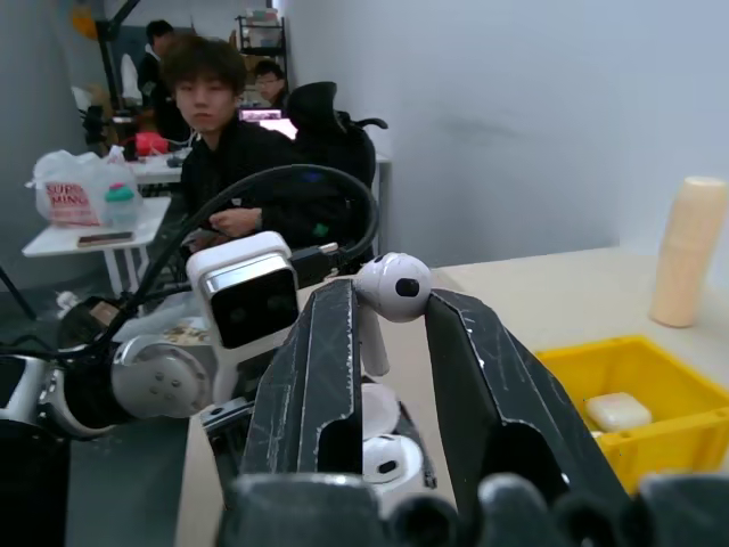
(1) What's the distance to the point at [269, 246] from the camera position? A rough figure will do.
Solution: Approx. 216 millimeters
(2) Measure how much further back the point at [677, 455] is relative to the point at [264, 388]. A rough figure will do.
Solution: Approx. 265 millimeters
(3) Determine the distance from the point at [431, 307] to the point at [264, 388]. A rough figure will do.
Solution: Approx. 42 millimeters
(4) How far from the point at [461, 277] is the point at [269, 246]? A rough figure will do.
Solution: Approx. 573 millimeters
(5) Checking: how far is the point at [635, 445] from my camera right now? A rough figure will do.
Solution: Approx. 309 millimeters
